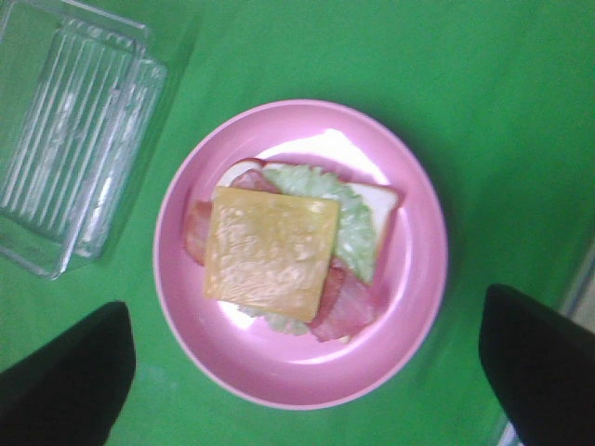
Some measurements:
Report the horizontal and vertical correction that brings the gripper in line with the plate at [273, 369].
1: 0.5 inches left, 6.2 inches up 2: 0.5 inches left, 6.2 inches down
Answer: 2
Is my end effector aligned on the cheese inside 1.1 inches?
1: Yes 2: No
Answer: 2
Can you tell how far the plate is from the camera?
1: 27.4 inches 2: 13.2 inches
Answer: 2
